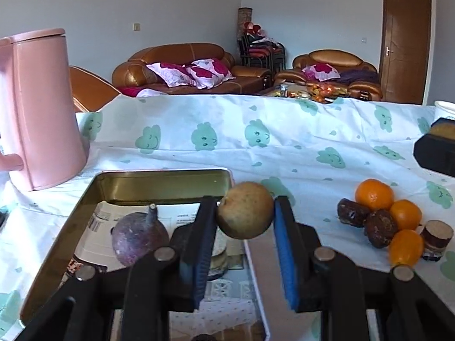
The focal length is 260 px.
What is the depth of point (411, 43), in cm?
351.7
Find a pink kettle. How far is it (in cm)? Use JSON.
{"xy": [45, 151], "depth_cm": 28.3}
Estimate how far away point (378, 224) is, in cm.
21.9
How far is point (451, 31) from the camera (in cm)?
265.8
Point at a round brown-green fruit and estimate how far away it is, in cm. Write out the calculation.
Position in the image: (246, 209)
Endpoints: (245, 181), (245, 239)
Size in pixels = 239 - 181 = 58 px
Actual size ≈ 2.6 cm
Distance = focal length * actual size / size in pixels = 260 * 2.6 / 58 = 11.7 cm
